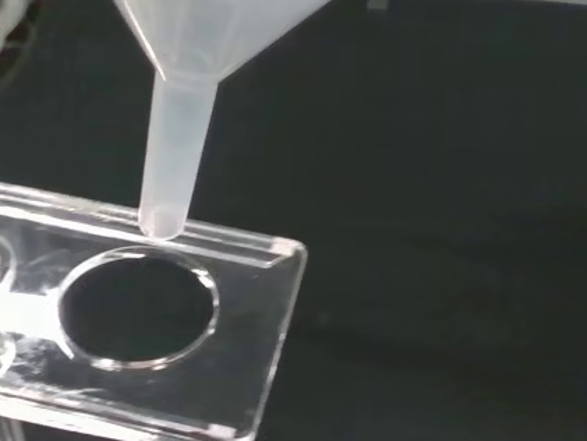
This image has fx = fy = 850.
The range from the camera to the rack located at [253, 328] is 24 cm.
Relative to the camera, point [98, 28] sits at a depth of 71 cm.
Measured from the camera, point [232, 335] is 23 cm away.
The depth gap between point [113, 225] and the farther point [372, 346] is 21 cm.
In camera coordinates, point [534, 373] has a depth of 46 cm.
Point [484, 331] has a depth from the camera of 48 cm.
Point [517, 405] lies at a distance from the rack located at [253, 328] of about 26 cm.
